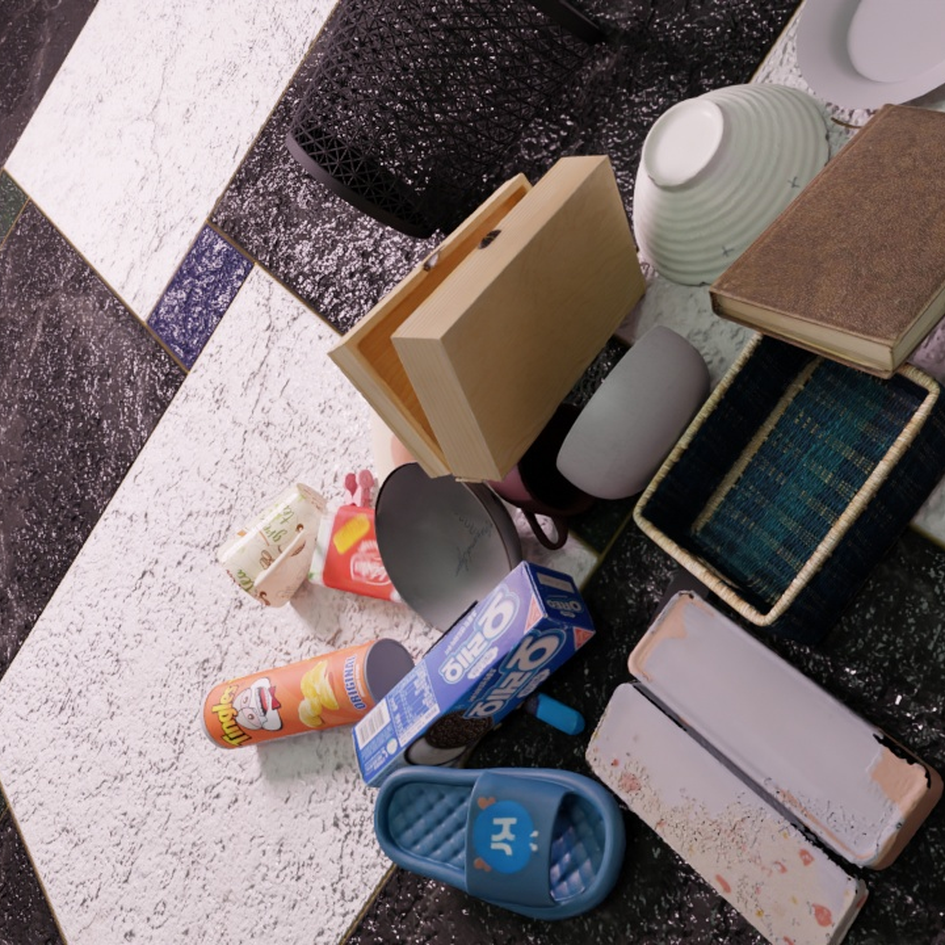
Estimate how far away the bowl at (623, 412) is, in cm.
86.8
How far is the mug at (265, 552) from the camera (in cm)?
110.2
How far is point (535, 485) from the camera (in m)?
0.91
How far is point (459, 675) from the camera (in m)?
0.89
